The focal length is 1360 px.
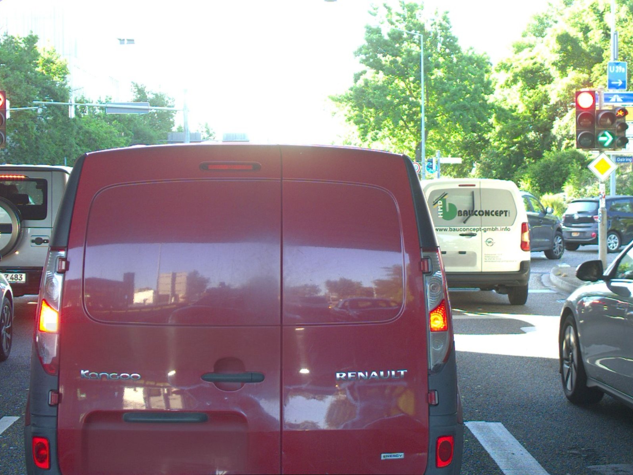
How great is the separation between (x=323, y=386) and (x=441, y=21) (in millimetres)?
69234

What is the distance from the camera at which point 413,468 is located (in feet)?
16.8

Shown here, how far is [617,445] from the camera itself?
8.74m

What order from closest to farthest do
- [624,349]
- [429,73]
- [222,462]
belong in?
[222,462], [624,349], [429,73]

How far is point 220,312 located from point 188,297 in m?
0.13

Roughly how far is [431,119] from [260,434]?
69.6 meters

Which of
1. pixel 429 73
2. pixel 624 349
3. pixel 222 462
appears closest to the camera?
pixel 222 462

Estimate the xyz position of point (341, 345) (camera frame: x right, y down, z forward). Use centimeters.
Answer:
(9, 40, 510)

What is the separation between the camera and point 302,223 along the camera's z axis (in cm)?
511

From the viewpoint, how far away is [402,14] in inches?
2965

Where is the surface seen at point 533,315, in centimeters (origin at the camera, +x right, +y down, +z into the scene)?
(291, 104, 1825)

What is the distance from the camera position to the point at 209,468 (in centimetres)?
505

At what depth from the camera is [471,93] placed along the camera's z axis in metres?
69.9

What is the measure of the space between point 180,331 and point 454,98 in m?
66.1

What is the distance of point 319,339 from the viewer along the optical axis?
5061 mm

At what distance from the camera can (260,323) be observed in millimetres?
5058

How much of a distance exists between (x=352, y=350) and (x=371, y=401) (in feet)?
0.69

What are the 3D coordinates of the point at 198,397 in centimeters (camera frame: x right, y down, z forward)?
(-44, 60, 507)

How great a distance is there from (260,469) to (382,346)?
2.13ft

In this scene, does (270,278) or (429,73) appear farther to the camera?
(429,73)

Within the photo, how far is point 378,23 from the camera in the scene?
7453 centimetres

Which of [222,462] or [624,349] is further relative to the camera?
[624,349]

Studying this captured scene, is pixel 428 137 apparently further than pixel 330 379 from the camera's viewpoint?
Yes
